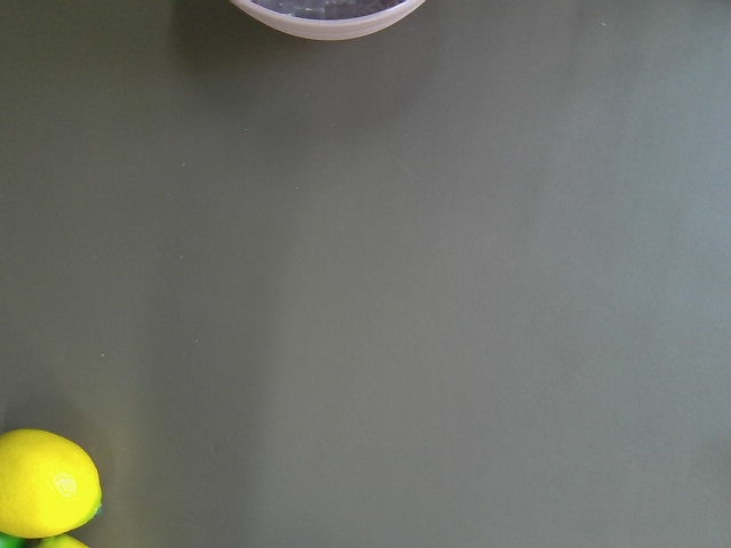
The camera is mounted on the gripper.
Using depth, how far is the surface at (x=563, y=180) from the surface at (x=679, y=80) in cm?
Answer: 12.1
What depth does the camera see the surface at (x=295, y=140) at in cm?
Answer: 40.2
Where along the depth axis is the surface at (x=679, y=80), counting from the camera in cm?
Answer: 41.3
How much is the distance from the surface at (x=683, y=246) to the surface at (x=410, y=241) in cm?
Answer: 21.7
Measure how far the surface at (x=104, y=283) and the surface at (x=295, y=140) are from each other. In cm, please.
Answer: 18.1
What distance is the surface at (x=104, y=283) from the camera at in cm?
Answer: 40.0
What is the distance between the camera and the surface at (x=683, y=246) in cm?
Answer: 41.8
